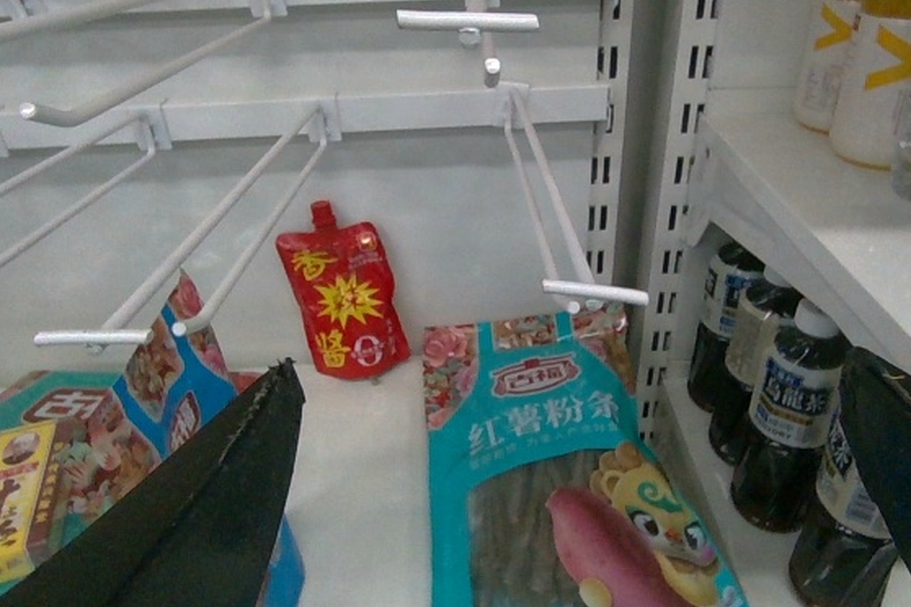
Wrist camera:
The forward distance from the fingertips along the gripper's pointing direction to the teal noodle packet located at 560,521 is 0.21 m.
